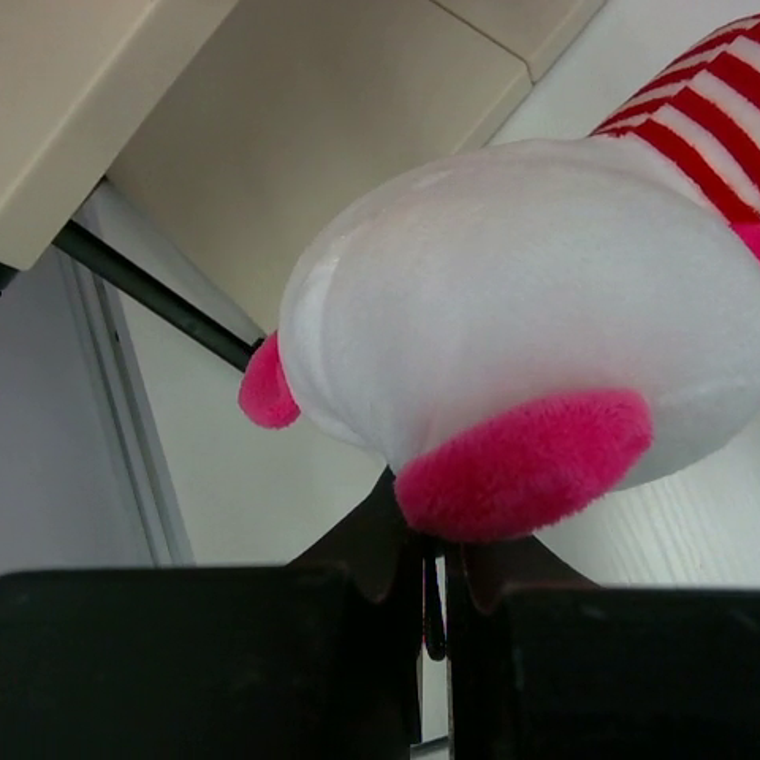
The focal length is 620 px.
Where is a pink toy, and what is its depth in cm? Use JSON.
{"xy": [543, 323], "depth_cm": 9.2}
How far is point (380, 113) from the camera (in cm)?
38.8
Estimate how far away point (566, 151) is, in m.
0.114
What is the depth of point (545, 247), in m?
0.094
